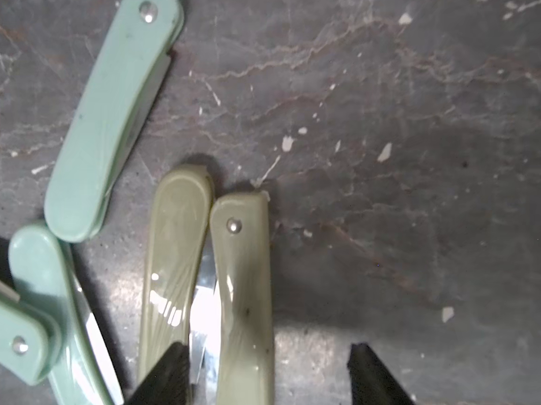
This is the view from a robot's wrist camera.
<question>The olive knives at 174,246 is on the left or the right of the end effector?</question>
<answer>left</answer>
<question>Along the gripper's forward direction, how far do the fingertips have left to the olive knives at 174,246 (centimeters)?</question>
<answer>3.2 centimeters</answer>
